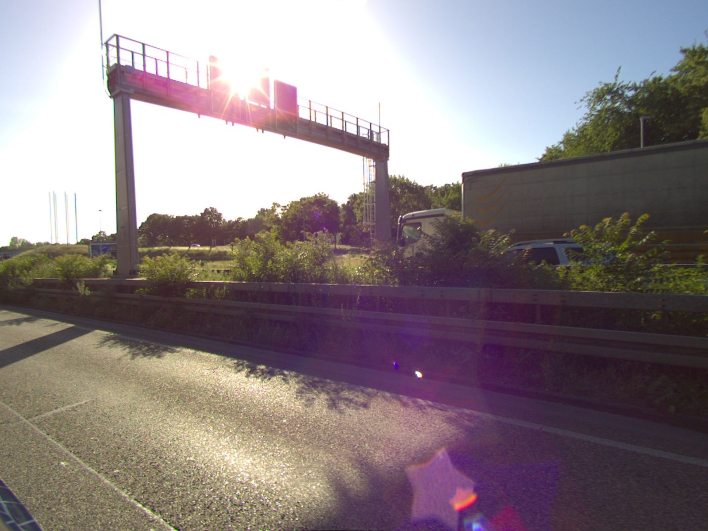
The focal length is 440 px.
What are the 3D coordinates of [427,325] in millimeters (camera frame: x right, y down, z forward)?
(1086, 869, 6570)

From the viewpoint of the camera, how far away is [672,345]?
4.70 m

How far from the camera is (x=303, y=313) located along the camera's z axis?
26.5 ft

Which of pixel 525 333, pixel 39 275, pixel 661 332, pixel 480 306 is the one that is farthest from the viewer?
pixel 39 275

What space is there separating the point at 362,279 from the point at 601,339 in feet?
13.4

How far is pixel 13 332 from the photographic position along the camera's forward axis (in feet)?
34.5

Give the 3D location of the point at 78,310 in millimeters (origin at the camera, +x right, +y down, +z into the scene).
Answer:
(-9318, 1486, 14643)

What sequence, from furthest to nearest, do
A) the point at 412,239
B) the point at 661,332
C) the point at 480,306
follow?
the point at 412,239 → the point at 480,306 → the point at 661,332

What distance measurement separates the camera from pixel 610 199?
1182cm

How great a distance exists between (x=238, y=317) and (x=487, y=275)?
5492 mm

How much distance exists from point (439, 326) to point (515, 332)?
1084mm

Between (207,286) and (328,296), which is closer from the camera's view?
(328,296)

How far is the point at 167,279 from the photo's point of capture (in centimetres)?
1153

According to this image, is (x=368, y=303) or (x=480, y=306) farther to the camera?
(x=368, y=303)

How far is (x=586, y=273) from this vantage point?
6.74m

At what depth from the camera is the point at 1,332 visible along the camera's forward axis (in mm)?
10793

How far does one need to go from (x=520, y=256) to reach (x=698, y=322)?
215 centimetres

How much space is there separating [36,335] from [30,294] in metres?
10.8

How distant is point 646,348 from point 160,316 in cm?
1048

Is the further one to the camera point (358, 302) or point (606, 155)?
point (606, 155)

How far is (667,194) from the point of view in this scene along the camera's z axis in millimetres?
11070

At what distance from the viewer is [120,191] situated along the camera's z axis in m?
15.4

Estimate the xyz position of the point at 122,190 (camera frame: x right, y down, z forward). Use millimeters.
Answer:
(-8120, -2556, 15259)
